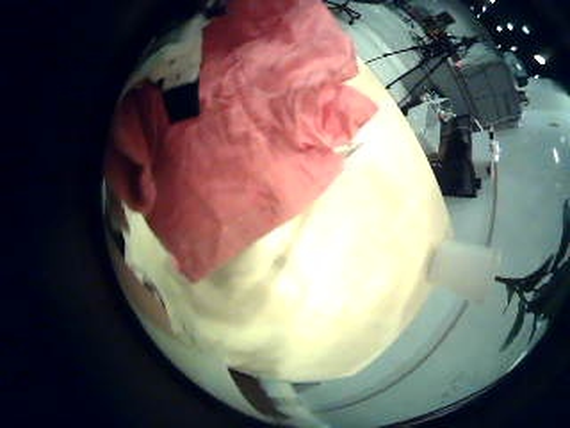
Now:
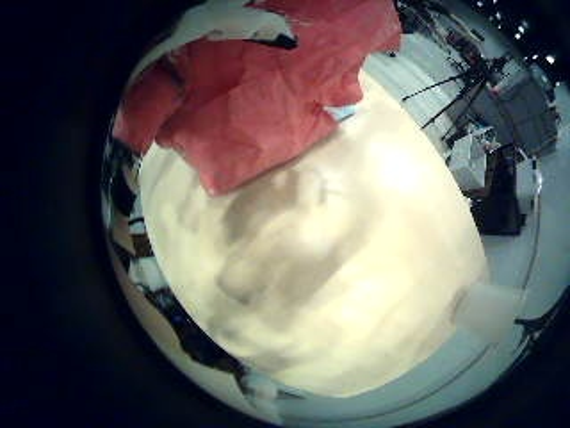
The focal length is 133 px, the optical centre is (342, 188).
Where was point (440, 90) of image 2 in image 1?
[397, 59]
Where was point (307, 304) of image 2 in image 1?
[280, 302]
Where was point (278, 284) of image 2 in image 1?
[240, 289]
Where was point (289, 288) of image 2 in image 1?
[254, 290]
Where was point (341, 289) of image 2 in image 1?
[314, 277]
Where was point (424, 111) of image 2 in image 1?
[380, 78]
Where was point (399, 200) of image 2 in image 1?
[365, 162]
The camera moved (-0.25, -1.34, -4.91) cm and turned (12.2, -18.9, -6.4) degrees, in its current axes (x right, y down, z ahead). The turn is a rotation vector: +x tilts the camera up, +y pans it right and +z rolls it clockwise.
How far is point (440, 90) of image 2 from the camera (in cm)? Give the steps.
Same point in image 1: (397, 59)
Lens distortion: too large to triangulate
Estimated depth ≈ 146.7 cm
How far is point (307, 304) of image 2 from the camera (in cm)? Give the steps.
Same point in image 1: (280, 302)
Lens distortion: too large to triangulate
Estimated depth ≈ 17.8 cm
